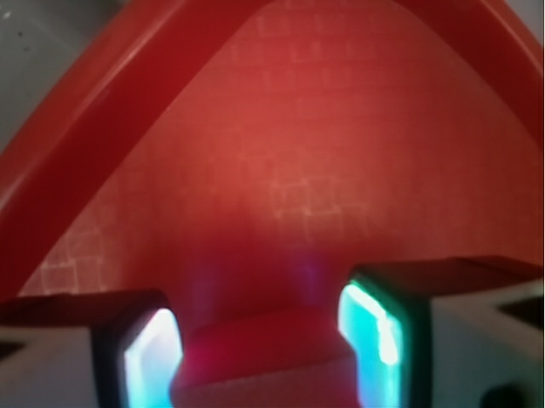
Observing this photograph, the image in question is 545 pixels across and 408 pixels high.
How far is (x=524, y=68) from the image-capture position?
0.073 m

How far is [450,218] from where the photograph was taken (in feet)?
0.266

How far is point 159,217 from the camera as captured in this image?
0.078 meters

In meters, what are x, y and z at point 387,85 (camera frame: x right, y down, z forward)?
(0.038, -0.036, 0.081)

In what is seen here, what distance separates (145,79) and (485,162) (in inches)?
3.98

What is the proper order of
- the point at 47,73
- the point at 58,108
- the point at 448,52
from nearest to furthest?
the point at 58,108 < the point at 448,52 < the point at 47,73

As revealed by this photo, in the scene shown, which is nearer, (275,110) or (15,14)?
(275,110)

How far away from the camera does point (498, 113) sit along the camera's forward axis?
3.24 inches

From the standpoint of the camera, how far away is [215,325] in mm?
78

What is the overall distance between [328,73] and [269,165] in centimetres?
3.2

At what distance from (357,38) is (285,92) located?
2.8 centimetres

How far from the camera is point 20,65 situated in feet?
0.406

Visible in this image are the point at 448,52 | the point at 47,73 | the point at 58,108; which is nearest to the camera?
the point at 58,108

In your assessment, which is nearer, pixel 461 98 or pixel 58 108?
pixel 58 108

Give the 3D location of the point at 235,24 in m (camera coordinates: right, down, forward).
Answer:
(-0.007, -0.053, 0.078)

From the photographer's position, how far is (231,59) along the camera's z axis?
0.079m

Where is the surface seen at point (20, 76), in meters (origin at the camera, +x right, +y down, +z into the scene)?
(-0.116, -0.064, 0.124)

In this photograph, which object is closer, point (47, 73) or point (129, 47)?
point (129, 47)

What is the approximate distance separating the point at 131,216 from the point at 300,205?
0.156 feet

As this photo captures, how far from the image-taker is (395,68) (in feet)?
0.266

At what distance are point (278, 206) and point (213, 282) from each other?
0.028 metres

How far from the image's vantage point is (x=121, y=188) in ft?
0.255

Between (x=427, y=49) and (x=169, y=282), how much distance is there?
10.4 cm
